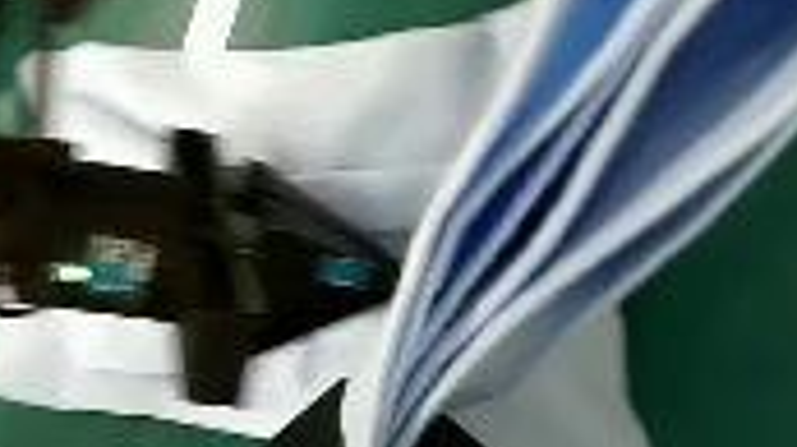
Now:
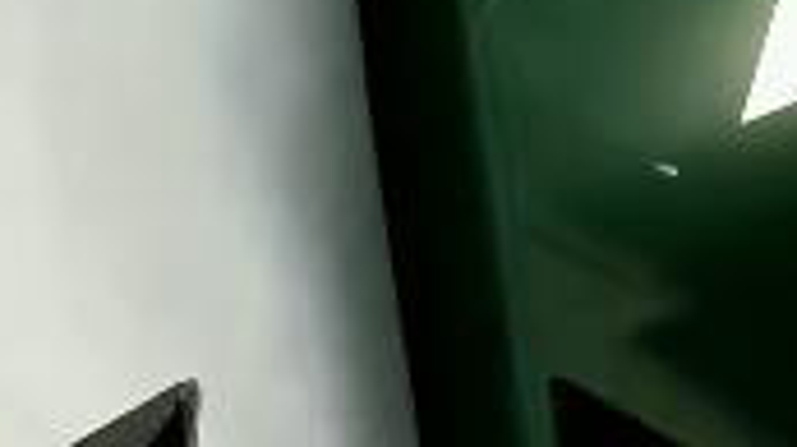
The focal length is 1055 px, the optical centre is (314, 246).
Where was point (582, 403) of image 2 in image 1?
on the gripper
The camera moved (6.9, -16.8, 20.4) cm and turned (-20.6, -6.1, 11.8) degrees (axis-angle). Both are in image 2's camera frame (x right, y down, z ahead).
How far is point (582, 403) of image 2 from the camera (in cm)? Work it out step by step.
In image 1: it moves with the camera, so can't triangulate
Estimated depth ≈ 15.3 cm
